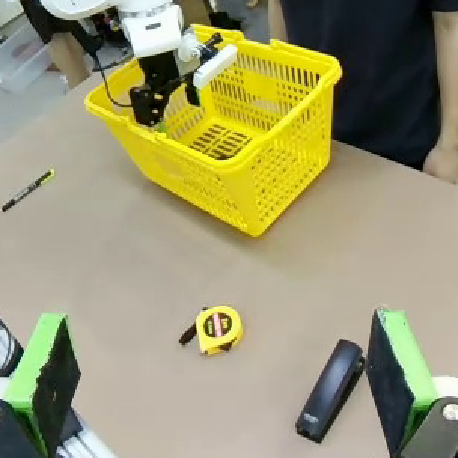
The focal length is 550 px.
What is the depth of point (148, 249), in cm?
85.0
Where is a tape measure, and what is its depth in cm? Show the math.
Pixel: (219, 329)
Edge pixels: (201, 350), (234, 308)
Apparent span = √((234 - 201)² + (350 - 308)²) = 53 px
True span ≈ 6.9 cm
Depth = focal length · true span / apparent span = 550 · 6.9 / 53 = 71.6 cm
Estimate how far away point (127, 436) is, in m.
0.616
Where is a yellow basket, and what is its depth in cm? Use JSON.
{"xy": [262, 170], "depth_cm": 72.0}
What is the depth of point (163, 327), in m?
0.730
